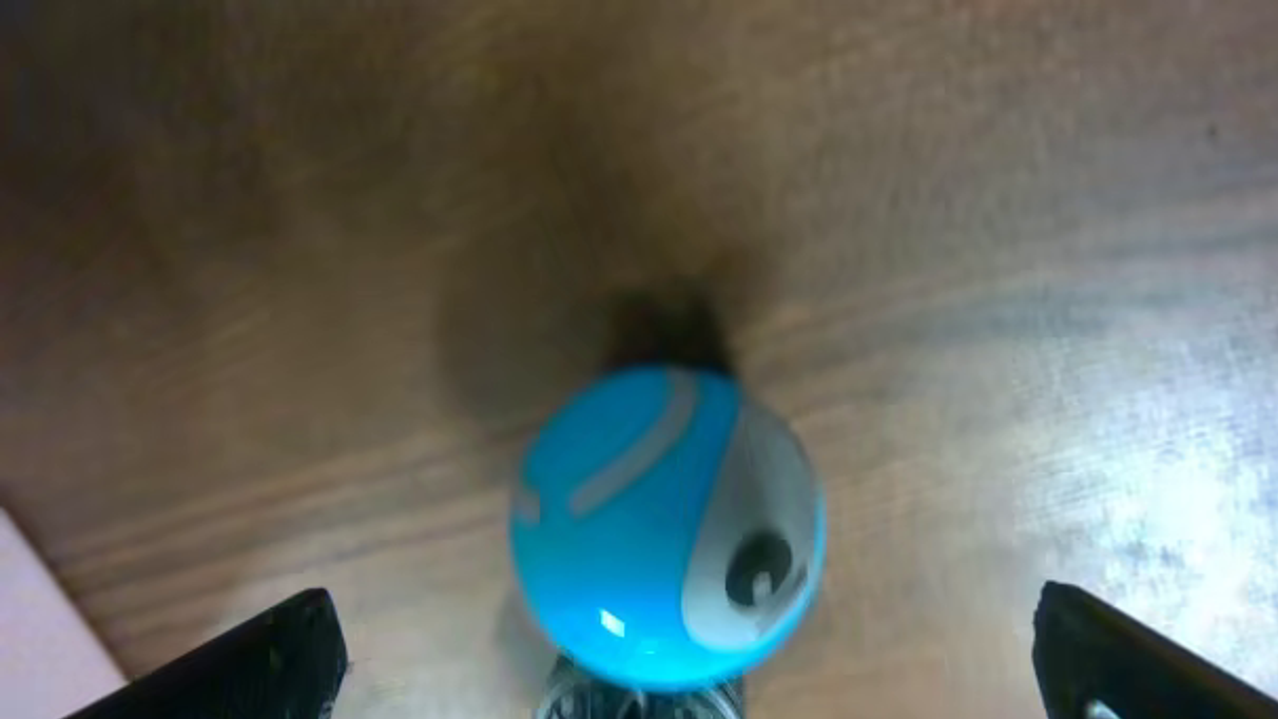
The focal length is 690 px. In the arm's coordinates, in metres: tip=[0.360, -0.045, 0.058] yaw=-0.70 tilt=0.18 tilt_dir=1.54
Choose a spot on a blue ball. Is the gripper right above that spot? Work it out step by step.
Blue ball: pixel (667, 502)
Going straight down, the gripper lands at: (676, 578)
Gap right in the image ~ -0.003 m
Gap up in the image ~ 0.011 m
Image right, in the arm's axes = (cos(yaw), sin(yaw)) = (cos(-0.70), sin(-0.70)) = (0.765, -0.644)
Image up, in the arm's axes = (-sin(yaw), cos(yaw)) = (0.644, 0.765)
Move = gap right * image right + gap up * image up = -0.003 * (0.765, -0.644) + 0.011 * (0.644, 0.765) = (0.005, 0.010) m
Target = tip + move = (0.360, -0.045) + (0.005, 0.010) = (0.365, -0.035) m
Length of the move = sqrt(0.005**2 + 0.010**2) = 0.011 m
Lined up (within 0.02 m)? 0.011 < 0.02, so yes
